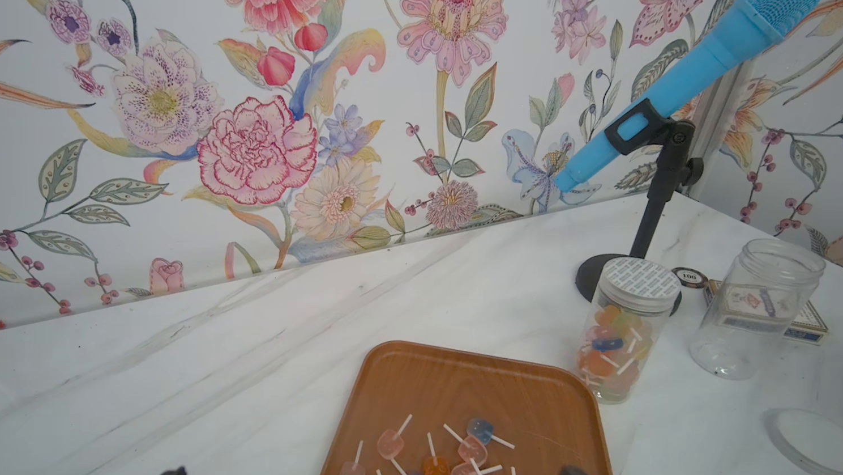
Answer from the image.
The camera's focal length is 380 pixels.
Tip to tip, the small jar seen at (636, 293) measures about 5 in.
